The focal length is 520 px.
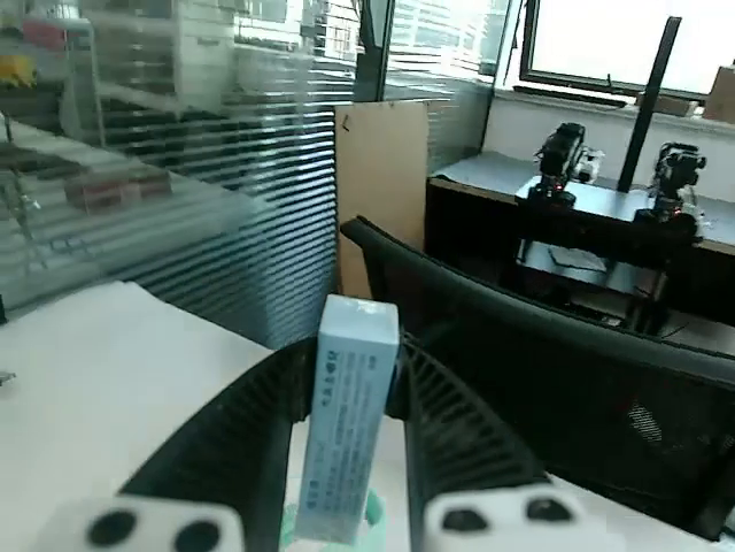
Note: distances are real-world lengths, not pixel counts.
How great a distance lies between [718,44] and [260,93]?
1408 millimetres

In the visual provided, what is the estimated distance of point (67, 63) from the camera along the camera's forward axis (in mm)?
662

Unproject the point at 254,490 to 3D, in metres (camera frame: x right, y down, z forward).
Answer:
(-0.021, 0.035, 0.085)

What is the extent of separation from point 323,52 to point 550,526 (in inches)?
43.89

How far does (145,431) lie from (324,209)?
0.79 metres

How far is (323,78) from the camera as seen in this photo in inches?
42.62

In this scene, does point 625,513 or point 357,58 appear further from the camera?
point 357,58

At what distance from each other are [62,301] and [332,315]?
695mm

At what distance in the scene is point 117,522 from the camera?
7.3 cm

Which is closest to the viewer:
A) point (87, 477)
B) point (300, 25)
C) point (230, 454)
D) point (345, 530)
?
point (230, 454)

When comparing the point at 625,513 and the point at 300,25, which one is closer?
the point at 625,513

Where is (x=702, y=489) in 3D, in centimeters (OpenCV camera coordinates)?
(33.9, 22.3, 54.4)

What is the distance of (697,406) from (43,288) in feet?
2.65

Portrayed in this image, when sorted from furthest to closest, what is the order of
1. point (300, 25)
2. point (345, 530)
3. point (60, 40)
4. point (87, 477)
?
point (300, 25) > point (60, 40) > point (87, 477) > point (345, 530)

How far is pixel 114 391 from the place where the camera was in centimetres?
55.1

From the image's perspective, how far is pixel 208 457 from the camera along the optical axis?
91 mm

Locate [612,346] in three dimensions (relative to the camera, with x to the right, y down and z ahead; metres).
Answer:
(0.203, 0.061, 0.452)

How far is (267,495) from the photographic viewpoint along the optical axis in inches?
3.52

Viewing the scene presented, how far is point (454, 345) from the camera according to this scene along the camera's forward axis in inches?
23.44

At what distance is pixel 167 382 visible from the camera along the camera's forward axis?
1.888ft

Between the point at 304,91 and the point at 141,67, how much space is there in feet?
1.19

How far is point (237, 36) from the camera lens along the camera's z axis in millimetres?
865

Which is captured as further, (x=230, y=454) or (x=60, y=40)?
(x=60, y=40)
